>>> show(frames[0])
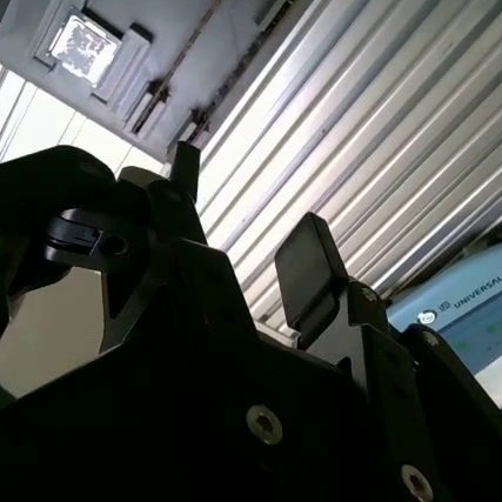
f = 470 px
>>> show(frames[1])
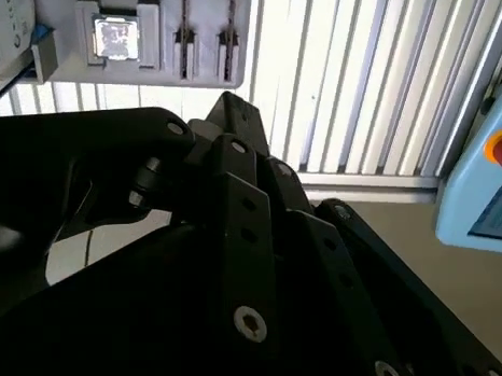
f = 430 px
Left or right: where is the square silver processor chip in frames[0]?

left

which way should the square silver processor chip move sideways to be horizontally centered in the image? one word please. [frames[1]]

right

